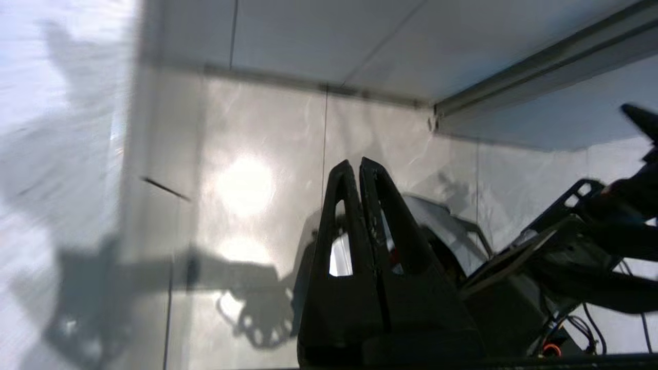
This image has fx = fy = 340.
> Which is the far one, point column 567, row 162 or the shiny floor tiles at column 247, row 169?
Probably point column 567, row 162.
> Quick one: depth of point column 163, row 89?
The depth is 40.7 cm.
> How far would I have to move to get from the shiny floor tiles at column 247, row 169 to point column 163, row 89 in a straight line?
I get 60.0 cm.
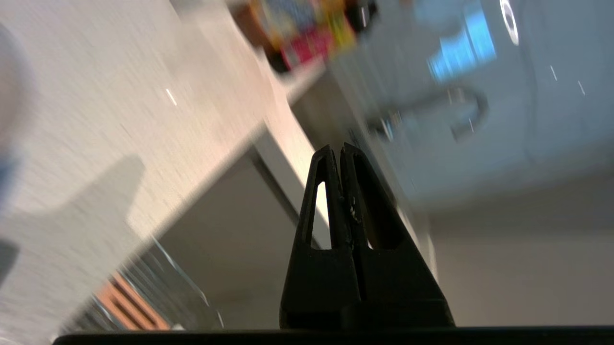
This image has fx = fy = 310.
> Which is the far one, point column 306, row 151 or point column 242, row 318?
Probably point column 242, row 318.
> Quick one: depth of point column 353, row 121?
The depth is 95.1 cm.
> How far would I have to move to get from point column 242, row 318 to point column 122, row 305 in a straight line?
I get 40.6 cm.
